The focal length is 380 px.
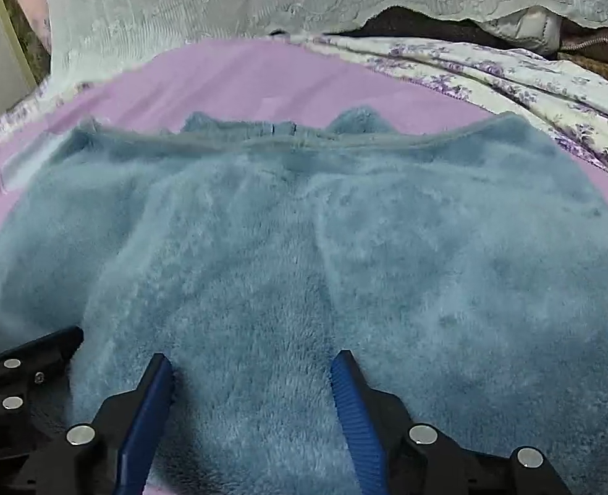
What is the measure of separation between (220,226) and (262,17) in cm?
59.1

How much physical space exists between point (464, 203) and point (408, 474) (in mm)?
114

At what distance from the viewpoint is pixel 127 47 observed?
70.5cm

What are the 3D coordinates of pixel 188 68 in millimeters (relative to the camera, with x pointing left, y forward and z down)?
(162, 500, -266)

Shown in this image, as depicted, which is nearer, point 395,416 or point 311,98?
point 395,416

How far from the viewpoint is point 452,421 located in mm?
94

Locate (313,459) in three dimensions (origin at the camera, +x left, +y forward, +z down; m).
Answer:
(-0.004, 0.095, 0.059)

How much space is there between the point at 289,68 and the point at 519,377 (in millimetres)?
401

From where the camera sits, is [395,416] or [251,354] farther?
[251,354]

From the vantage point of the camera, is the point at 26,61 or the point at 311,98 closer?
the point at 311,98

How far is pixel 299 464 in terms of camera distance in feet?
0.311

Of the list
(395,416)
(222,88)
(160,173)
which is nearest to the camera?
(395,416)

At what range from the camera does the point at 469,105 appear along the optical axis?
0.945ft

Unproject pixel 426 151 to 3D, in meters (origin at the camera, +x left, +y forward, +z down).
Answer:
(-0.067, 0.195, -0.051)

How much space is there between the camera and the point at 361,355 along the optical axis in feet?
0.374

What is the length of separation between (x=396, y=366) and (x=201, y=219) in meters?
0.104

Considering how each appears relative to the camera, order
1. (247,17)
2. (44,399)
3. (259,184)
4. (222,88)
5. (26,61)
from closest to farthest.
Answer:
(44,399), (259,184), (222,88), (247,17), (26,61)

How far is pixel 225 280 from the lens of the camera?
5.52 inches

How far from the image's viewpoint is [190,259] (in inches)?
5.82

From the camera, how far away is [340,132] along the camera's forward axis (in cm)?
24.5

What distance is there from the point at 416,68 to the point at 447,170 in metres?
0.250

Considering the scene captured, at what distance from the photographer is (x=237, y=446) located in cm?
10.0

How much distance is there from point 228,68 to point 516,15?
1.307 ft
